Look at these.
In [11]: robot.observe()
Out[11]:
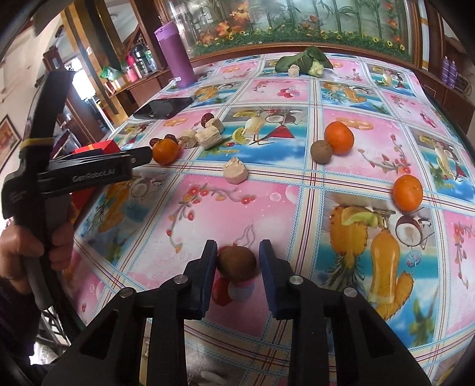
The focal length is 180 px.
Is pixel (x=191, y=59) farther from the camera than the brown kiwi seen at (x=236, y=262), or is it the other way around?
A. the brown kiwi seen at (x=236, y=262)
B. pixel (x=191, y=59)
B
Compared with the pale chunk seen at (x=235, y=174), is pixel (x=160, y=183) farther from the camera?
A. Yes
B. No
A
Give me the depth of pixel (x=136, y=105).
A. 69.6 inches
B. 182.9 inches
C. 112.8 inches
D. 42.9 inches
A
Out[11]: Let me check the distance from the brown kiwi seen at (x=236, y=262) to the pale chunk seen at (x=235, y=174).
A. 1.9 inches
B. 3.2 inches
B
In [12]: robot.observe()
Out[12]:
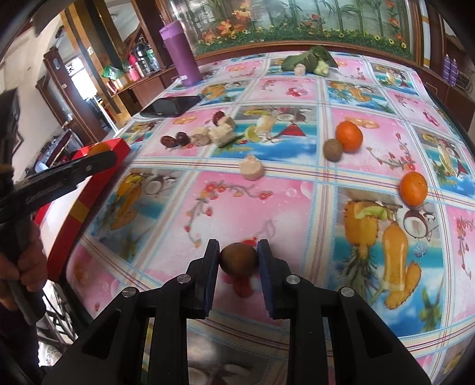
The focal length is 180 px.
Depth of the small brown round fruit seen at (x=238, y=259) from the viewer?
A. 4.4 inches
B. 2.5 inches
A
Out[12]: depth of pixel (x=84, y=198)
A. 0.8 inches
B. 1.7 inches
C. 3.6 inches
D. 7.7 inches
D
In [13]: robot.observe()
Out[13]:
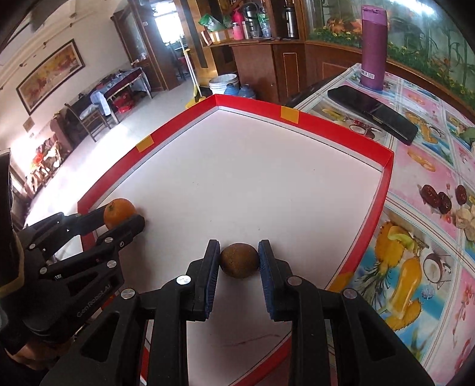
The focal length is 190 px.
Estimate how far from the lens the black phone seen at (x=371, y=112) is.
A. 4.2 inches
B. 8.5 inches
B
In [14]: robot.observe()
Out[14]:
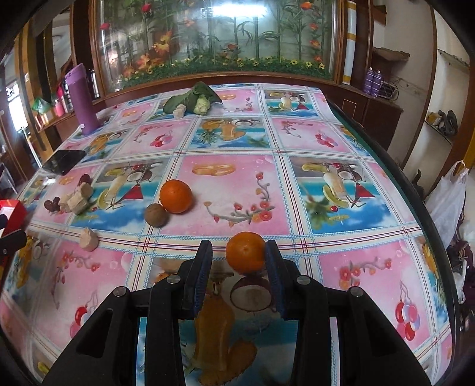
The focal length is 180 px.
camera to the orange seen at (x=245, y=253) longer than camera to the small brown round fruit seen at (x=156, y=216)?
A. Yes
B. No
B
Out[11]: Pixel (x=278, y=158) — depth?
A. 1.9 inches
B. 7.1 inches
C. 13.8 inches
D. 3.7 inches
B
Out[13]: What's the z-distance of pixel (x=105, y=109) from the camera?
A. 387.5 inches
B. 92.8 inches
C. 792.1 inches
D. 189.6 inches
B
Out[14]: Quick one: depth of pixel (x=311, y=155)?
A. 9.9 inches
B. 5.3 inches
A
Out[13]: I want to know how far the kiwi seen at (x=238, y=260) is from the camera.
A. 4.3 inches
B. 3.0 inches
A
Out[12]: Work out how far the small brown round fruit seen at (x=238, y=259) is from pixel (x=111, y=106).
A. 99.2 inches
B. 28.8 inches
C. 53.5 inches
A
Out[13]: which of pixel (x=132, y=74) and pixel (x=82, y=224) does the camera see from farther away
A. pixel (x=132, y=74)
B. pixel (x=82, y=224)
A
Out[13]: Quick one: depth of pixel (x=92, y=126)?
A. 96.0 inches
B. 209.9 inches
A
